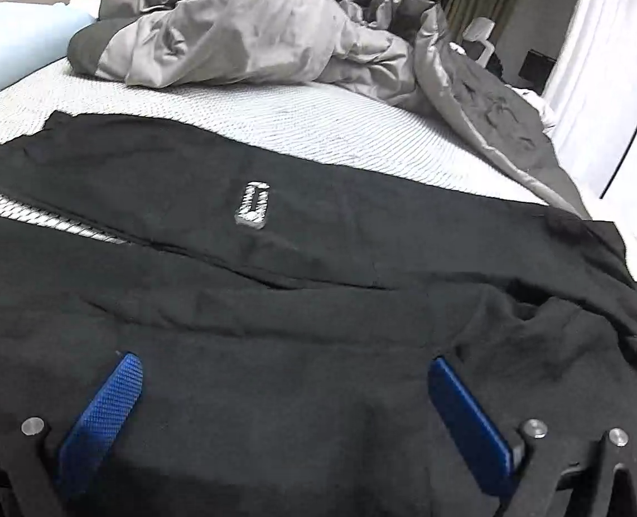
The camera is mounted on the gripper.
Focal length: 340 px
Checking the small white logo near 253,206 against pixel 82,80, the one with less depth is the small white logo near 253,206.
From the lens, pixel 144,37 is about 18.3 inches away.
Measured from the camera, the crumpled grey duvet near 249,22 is 18.3 inches away.
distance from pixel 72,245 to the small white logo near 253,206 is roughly 6.1 inches
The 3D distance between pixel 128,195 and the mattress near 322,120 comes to 18.1 inches.
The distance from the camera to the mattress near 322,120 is 24.6 inches.
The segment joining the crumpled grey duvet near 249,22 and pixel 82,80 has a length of 13.9 inches.
